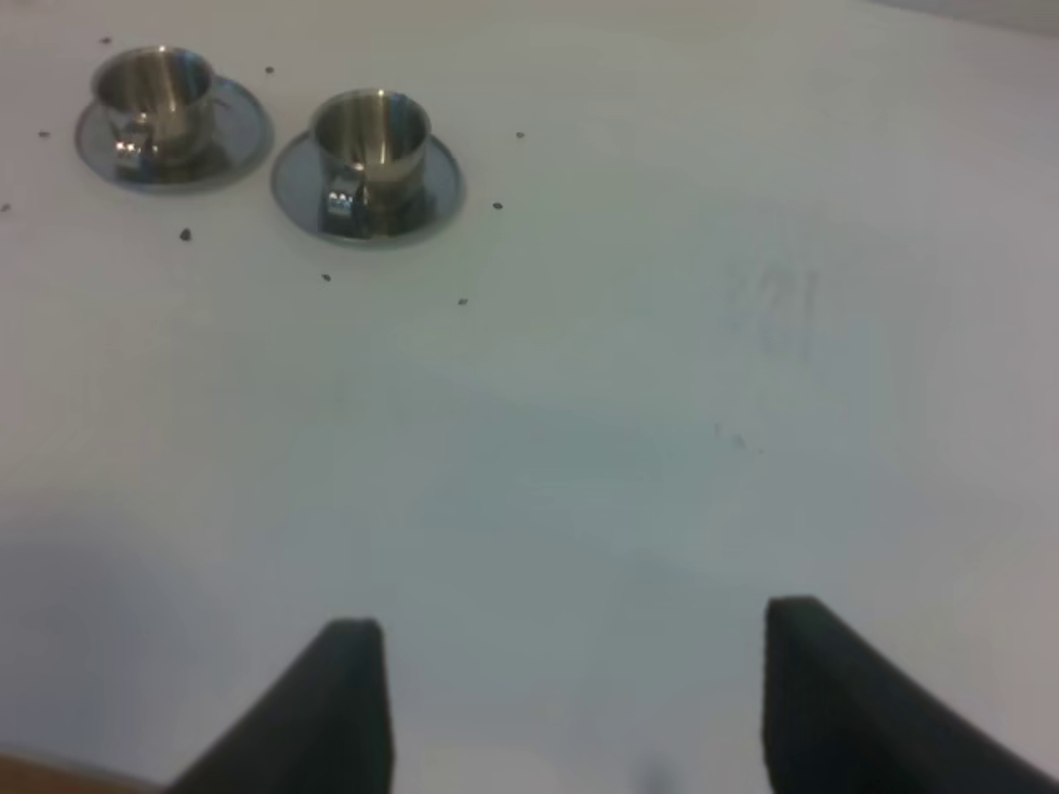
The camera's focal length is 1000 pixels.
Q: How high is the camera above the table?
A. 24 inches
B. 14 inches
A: B
